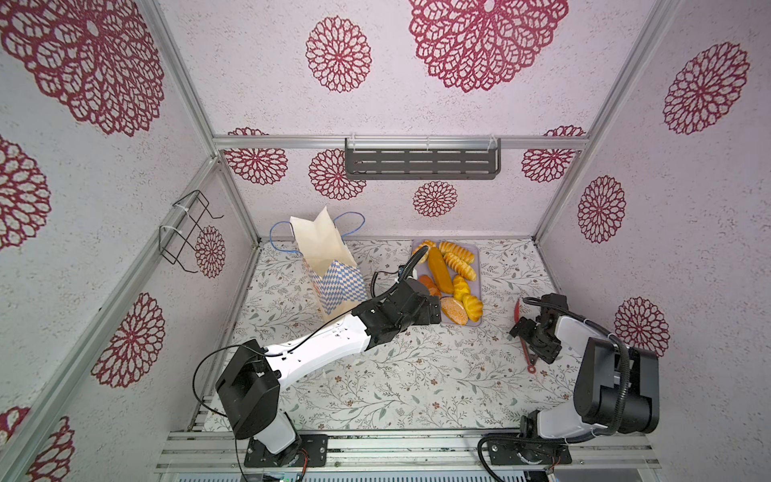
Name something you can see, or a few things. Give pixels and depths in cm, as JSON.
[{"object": "yellow bread roll", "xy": [474, 308], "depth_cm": 96.6}, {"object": "twisted bread", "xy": [465, 269], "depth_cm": 106.4}, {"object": "yellow corn bread", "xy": [460, 288], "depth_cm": 103.5}]
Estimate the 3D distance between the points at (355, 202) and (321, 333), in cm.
73.4
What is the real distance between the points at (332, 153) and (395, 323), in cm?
66.3
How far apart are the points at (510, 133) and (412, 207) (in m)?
0.42
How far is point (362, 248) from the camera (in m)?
1.21
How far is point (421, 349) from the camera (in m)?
0.94
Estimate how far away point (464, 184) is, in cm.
110.5
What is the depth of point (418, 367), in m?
0.90
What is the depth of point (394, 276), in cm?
112.1
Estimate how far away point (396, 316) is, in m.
0.60
